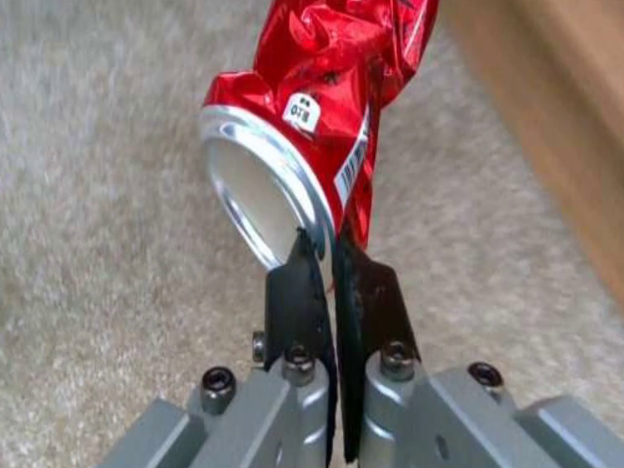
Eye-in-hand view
Question: Tell me the distance from the camera to the crushed red can @ (x=326, y=86). I need it in millimeters. No need to be exact. Leave out the unit.
Answer: 144

Question: For my depth test, please say which of the spot at pixel (x=249, y=85) and the spot at pixel (x=229, y=450) is the farther object.
Answer: spot at pixel (x=249, y=85)

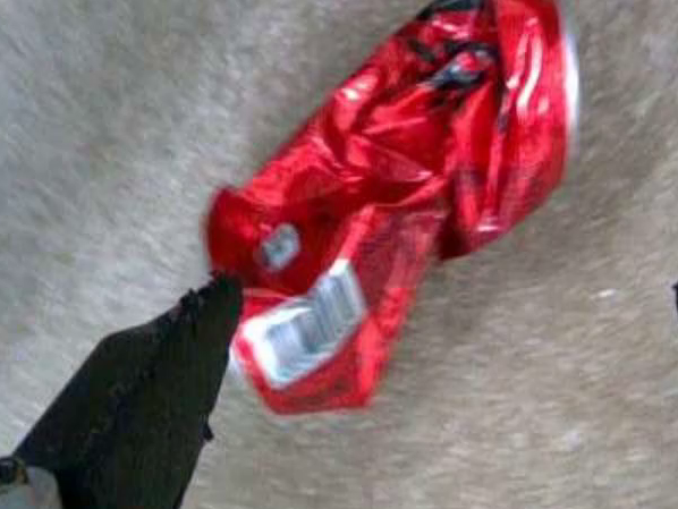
Question: Tell me the distance from the camera to the spot at pixel (x=388, y=434). I need it in millimeters. No need to be exact. Leave out the unit.
Answer: 201

Question: For my depth test, please say which of the spot at pixel (x=348, y=265) and the spot at pixel (x=198, y=260) is the farther object.
Answer: spot at pixel (x=198, y=260)

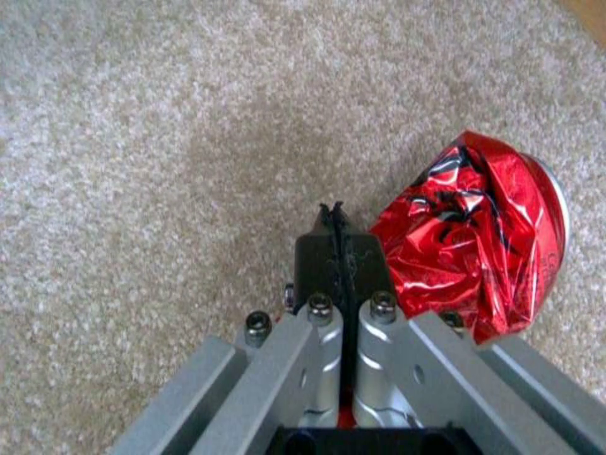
Question: Tell me the distance from the camera to the spot at pixel (x=227, y=206). I need it in millimeters. No need to be exact. Leave out the unit.
Answer: 152

Question: For my depth test, please say which of the spot at pixel (x=389, y=48) and the carpet @ (x=158, y=158) is the farther object.
Answer: spot at pixel (x=389, y=48)

